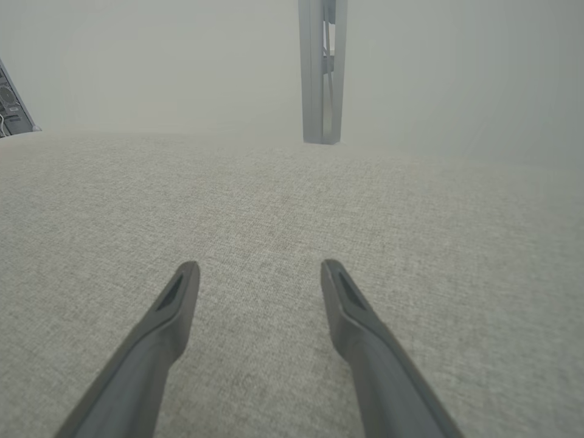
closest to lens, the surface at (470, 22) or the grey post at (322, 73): surface at (470, 22)
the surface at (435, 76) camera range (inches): 18.9
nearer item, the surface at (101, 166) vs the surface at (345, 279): surface at (345, 279)
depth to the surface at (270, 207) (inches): 6.7
